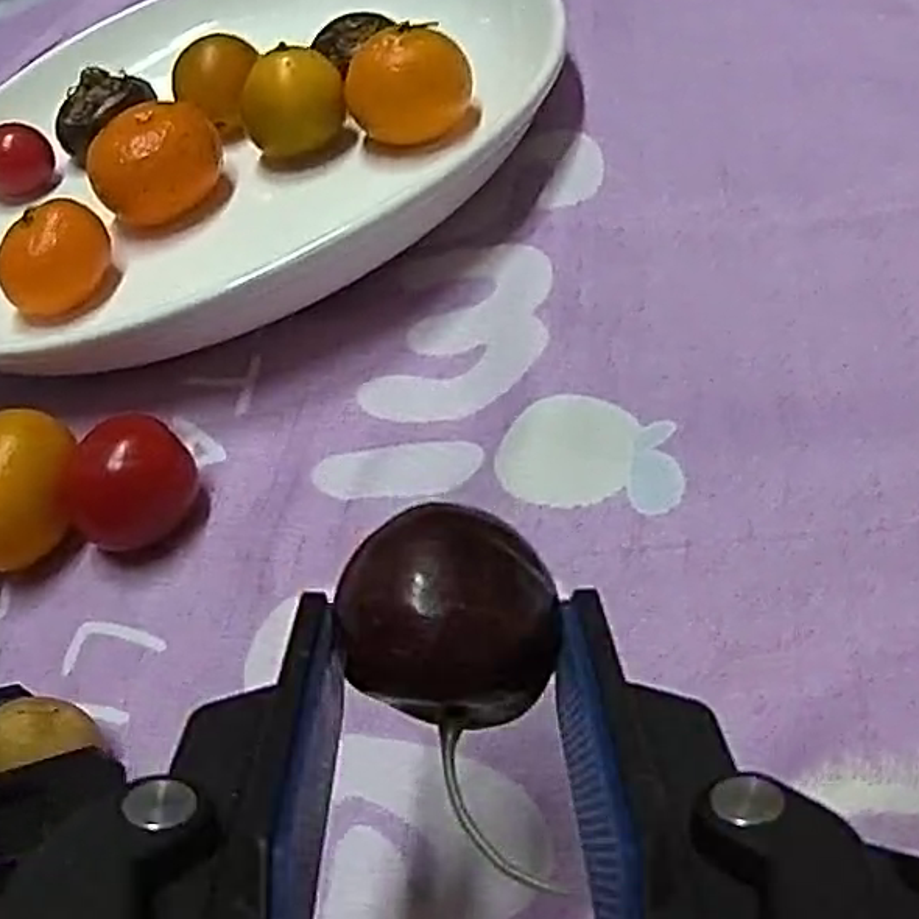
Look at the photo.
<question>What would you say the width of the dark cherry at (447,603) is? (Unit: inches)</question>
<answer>Approximately 1.0 inches</answer>
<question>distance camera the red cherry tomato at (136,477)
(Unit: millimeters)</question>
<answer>Approximately 203 millimeters</answer>
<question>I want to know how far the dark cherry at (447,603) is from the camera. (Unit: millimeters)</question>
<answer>Approximately 108 millimeters</answer>
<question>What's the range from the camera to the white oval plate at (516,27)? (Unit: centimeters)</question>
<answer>Approximately 31.5 centimeters</answer>
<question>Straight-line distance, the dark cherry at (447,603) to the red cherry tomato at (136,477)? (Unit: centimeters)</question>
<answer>Approximately 11.8 centimeters</answer>
